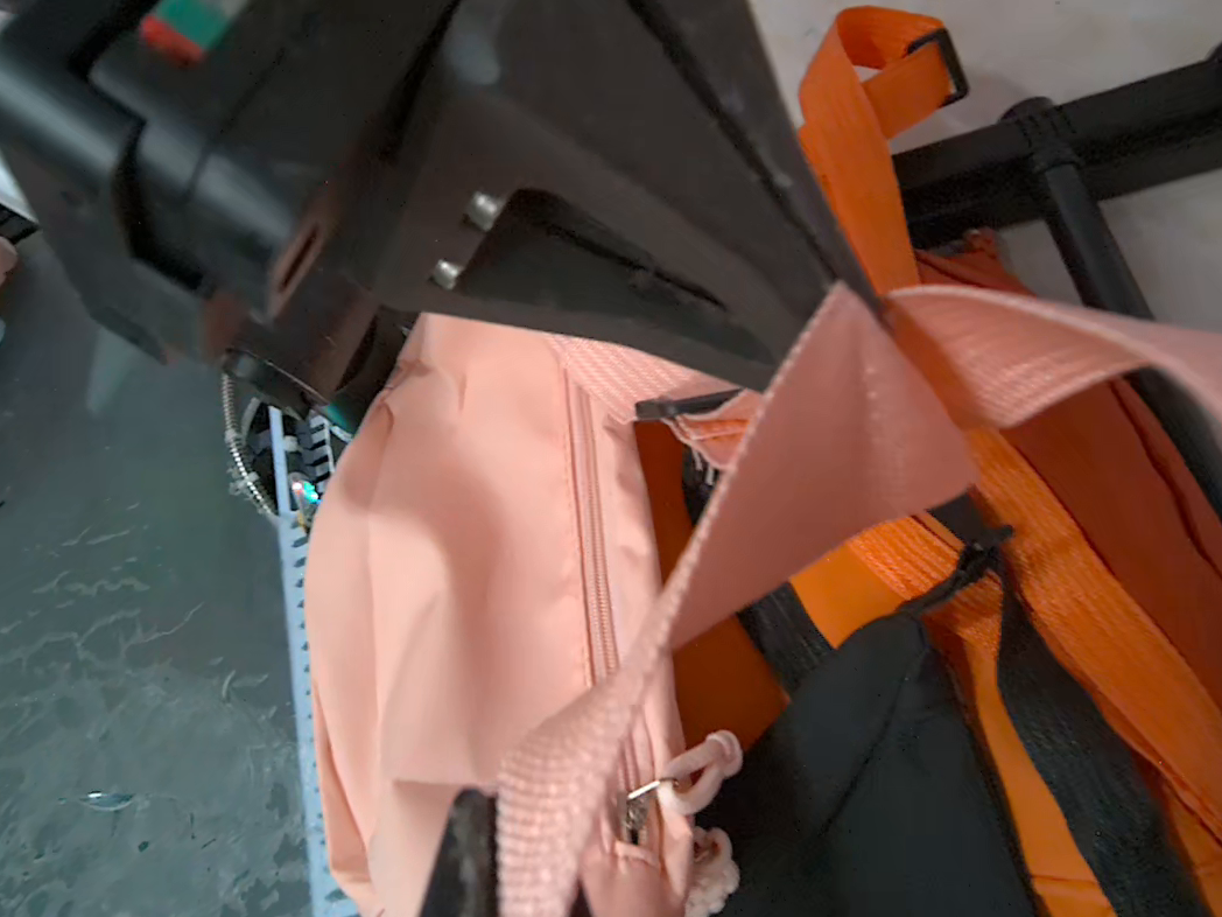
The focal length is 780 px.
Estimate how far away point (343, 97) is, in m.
0.075
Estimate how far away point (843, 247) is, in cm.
11.3
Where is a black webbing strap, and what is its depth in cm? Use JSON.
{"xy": [1081, 757], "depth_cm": 24.5}
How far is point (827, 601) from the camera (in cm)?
31.3
